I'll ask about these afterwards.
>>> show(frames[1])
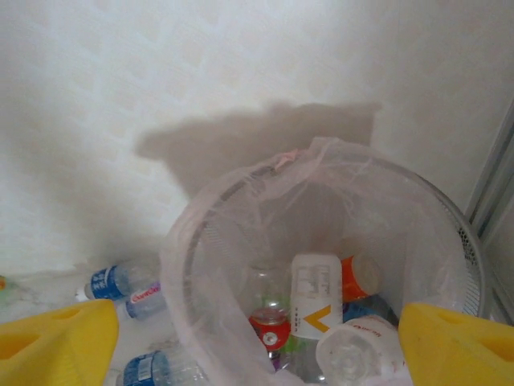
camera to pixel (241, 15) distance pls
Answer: 0.307 m
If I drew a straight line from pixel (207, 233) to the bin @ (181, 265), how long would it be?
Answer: 0.046 m
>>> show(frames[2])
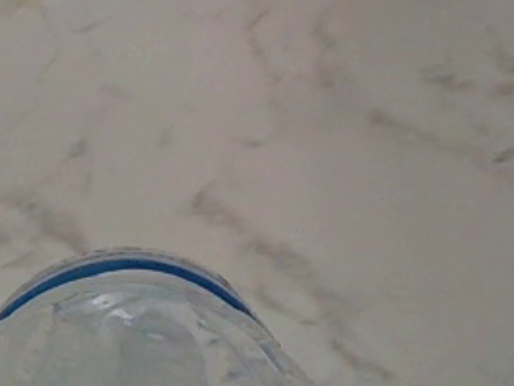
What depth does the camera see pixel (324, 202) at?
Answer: 0.363 m
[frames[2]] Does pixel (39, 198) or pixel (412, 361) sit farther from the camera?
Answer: Pixel (39, 198)
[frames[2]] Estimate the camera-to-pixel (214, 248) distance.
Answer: 0.383 m
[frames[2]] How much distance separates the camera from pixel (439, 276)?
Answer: 0.339 m
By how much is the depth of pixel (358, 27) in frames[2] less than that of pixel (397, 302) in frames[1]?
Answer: 0.068 m
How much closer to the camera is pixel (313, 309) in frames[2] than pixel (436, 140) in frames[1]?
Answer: 0.073 m
